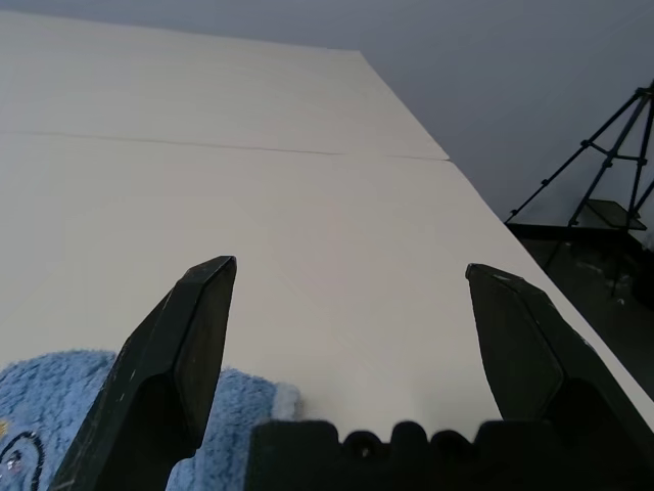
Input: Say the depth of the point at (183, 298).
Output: 4 in.
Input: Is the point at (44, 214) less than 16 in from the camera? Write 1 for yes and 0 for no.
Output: 1
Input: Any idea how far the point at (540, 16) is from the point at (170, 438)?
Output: 53 in.
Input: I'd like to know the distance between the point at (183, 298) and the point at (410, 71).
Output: 44 in.
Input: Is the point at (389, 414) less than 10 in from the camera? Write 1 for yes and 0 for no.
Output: 1
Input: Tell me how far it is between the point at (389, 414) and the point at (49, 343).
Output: 7 in.
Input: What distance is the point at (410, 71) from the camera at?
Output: 42 in.
